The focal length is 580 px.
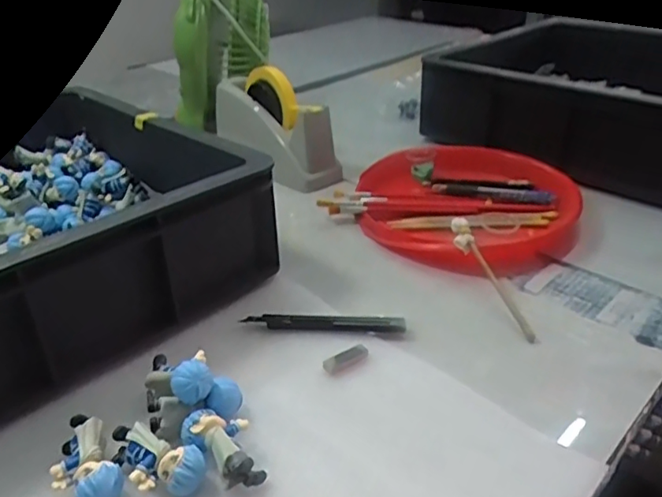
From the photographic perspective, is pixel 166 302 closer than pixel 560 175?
Yes

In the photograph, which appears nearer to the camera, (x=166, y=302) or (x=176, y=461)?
(x=176, y=461)

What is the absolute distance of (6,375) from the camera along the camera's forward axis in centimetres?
41.4

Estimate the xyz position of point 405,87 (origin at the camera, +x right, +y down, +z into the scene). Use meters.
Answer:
(0.124, -0.266, 0.956)

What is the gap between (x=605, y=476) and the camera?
36.3 centimetres

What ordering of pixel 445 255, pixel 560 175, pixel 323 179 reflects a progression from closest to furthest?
pixel 445 255, pixel 560 175, pixel 323 179

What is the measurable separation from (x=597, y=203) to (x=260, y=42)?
562 mm

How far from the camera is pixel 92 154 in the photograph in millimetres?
709

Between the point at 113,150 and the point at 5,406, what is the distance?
375 mm

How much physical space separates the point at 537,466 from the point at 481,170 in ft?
1.70

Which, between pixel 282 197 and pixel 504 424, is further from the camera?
pixel 282 197

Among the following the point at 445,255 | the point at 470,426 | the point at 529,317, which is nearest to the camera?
the point at 470,426

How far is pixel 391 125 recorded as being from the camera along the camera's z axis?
1.06m

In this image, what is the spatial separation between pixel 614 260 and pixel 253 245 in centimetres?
37.9

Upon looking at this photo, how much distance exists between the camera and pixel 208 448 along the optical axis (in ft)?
1.19

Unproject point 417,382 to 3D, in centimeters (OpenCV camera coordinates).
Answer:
(6.5, 10.0, 43.3)

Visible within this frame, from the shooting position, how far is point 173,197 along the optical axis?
0.44 meters

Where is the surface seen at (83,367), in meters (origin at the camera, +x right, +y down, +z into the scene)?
(-0.190, 0.091, 0.441)

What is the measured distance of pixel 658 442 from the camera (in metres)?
0.66

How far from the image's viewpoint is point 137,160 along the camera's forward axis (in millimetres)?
670

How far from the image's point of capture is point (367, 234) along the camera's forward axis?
0.64 metres

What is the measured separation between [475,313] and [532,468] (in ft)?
0.54

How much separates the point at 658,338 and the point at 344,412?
0.28 meters
